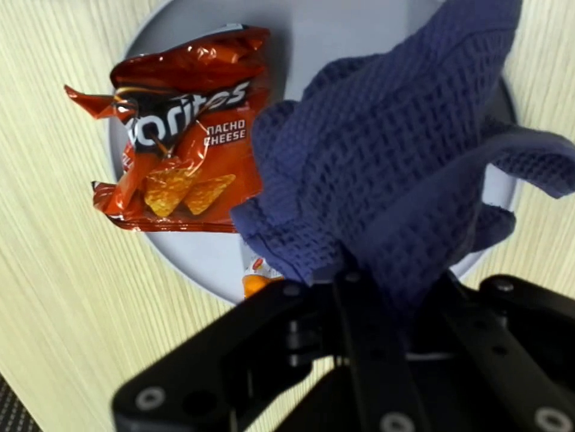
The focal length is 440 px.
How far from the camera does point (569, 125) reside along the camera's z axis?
0.825ft

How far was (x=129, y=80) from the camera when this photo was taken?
0.694ft

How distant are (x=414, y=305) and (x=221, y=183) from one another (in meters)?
0.174

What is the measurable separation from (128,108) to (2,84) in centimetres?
15.5

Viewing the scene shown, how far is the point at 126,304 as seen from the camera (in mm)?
415

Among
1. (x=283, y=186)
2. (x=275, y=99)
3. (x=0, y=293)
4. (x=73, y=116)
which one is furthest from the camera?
(x=0, y=293)

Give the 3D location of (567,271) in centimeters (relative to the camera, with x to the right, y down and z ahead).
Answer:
(19.8, 3.9, 30.9)

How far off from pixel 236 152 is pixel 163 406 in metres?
0.192

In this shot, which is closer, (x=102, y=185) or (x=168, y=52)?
(x=168, y=52)

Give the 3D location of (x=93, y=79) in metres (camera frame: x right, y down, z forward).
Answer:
(-0.127, -0.089, 0.286)

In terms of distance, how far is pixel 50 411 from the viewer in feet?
1.846

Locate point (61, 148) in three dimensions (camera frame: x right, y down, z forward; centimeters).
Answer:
(-16.6, -5.0, 32.2)

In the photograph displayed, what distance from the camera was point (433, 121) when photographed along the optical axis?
11.9cm

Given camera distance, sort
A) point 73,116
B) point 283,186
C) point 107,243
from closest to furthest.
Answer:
point 283,186
point 73,116
point 107,243

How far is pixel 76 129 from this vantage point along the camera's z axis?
1.019 feet

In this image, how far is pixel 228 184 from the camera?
0.890ft

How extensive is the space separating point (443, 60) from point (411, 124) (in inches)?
0.74

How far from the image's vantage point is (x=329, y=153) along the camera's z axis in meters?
0.128

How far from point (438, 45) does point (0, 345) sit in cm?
55.5

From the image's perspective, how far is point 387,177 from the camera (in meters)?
0.122

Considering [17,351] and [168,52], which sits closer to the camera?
[168,52]

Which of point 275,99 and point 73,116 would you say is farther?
point 73,116

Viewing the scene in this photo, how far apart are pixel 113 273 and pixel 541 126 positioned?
0.349 meters
